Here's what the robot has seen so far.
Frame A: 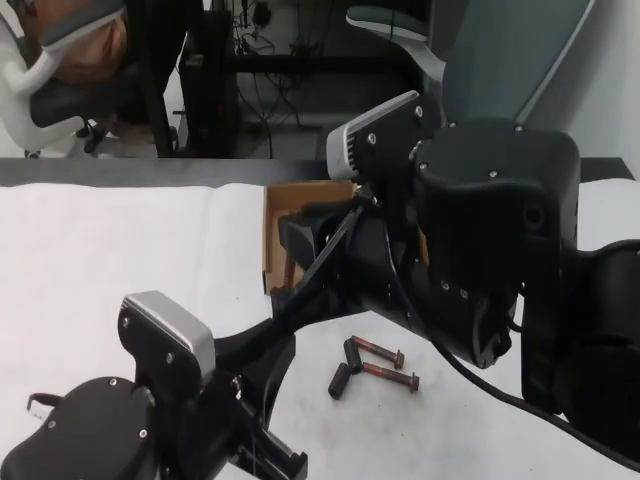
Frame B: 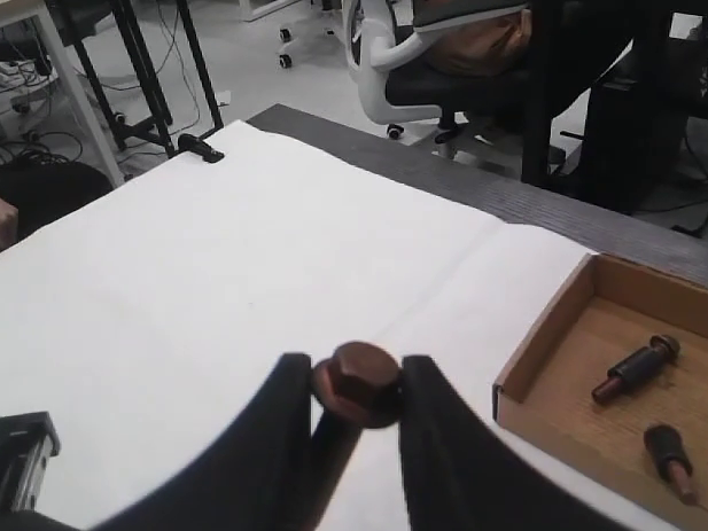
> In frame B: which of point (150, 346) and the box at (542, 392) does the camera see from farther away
point (150, 346)
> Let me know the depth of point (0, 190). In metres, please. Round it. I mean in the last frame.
1.05 m
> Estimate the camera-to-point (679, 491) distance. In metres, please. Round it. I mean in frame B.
0.30 m
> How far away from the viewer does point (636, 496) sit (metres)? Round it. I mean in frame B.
0.33 m
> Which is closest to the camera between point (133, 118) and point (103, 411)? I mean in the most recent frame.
point (103, 411)
